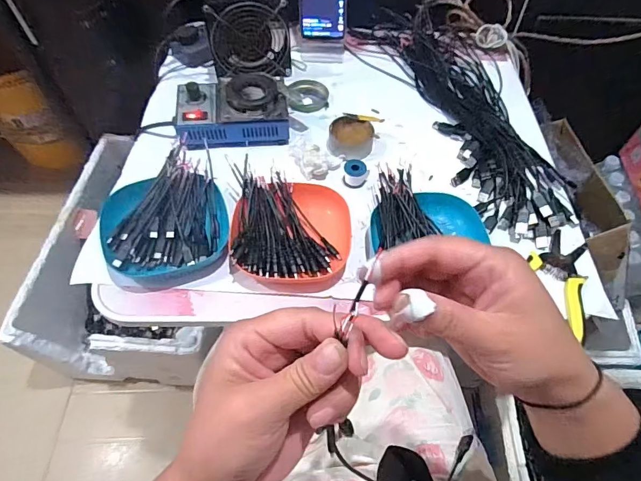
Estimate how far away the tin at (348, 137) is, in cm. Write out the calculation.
Opposite edges: (328, 137), (375, 137)
Physical span ≈ 6.6 cm
Span in the image = 375 − 328 = 47 px
Focal length ≈ 420 px
Distance from the camera = focal length × physical span ÷ span in the image = 420 × 6.6 ÷ 47 = 59.0 cm
